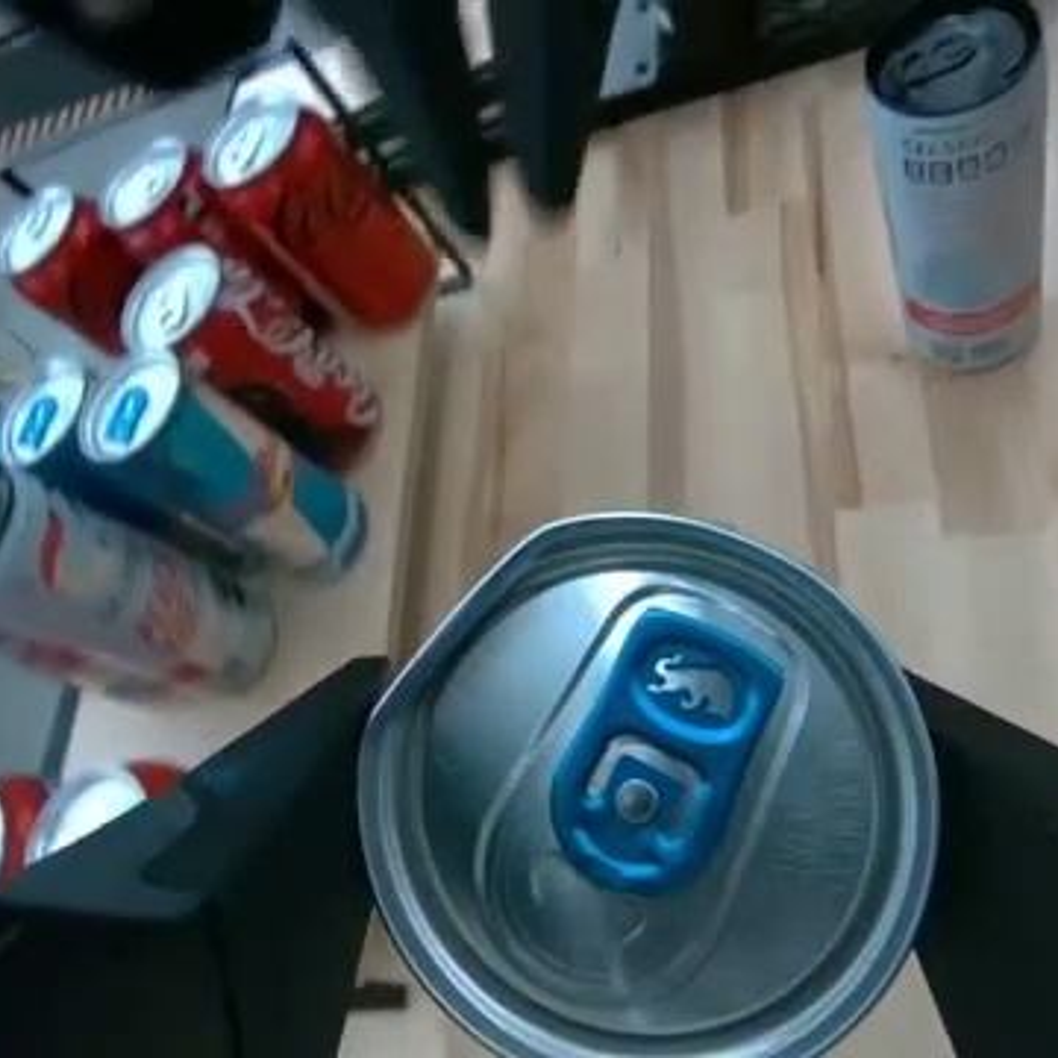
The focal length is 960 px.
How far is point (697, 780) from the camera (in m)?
0.081
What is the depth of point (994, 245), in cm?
35.6
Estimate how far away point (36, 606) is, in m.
0.363
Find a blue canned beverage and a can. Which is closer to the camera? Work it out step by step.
Blue canned beverage: at (166, 436), depth ≈ 36.9 cm
Can: at (650, 797), depth ≈ 8.1 cm
Comparison: 8.1 < 36.9
Answer: can
